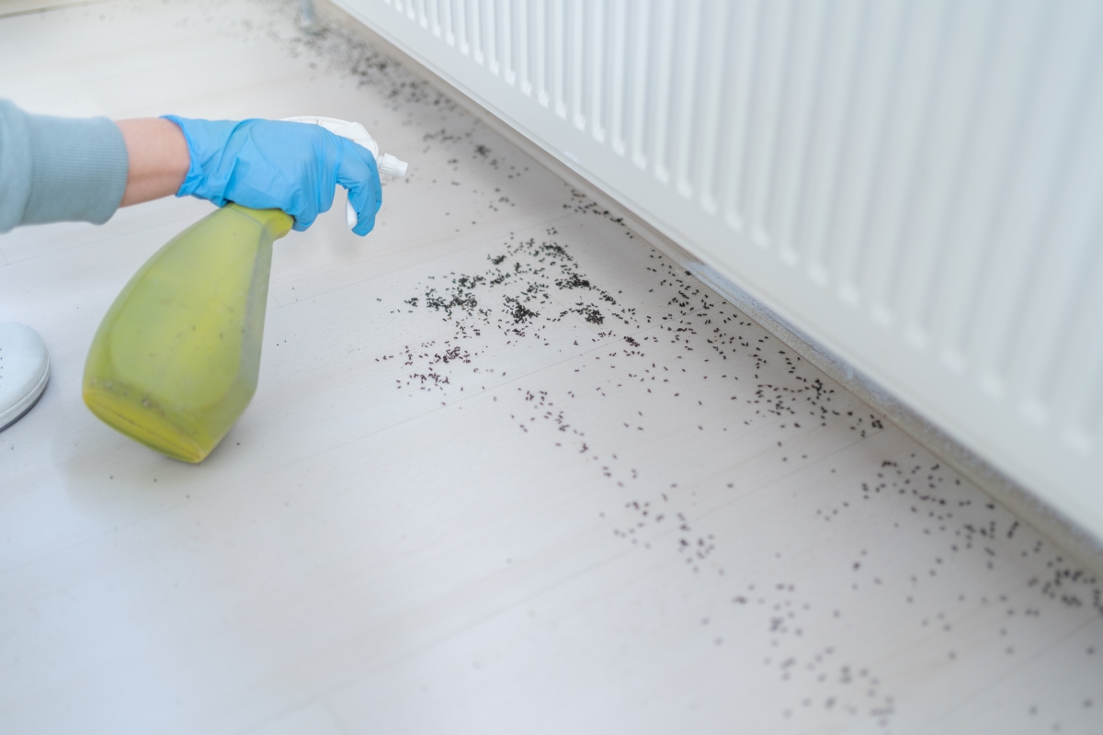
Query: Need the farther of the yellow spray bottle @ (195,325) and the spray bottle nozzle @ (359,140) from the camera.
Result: the spray bottle nozzle
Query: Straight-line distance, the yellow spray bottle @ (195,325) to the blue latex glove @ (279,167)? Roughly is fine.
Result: around 5 inches
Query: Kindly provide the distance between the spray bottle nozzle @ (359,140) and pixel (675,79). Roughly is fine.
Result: around 10 inches
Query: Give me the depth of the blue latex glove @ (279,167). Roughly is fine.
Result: around 34 inches
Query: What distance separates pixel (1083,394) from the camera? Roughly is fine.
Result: around 26 inches
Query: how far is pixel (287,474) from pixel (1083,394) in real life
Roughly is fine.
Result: around 19 inches
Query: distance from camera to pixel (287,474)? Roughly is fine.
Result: around 33 inches
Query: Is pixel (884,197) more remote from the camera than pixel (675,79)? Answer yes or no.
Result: no
